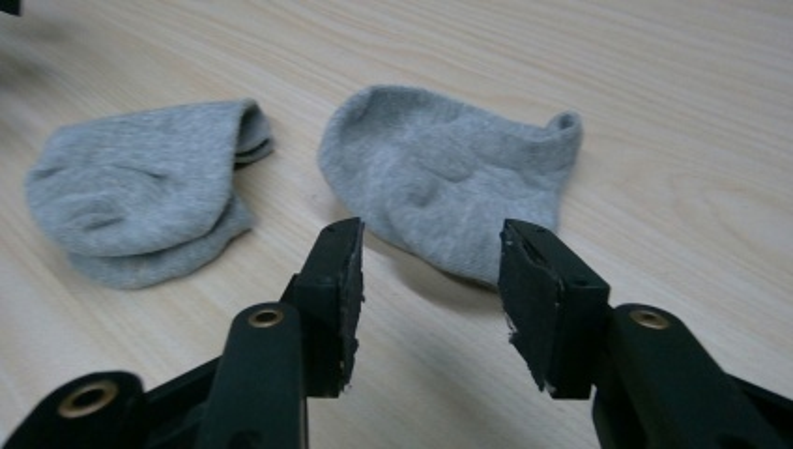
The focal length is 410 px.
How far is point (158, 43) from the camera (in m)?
0.231
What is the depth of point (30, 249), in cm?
15.8
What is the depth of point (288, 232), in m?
0.159
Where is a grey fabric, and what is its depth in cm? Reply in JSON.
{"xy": [438, 169], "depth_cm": 15.9}
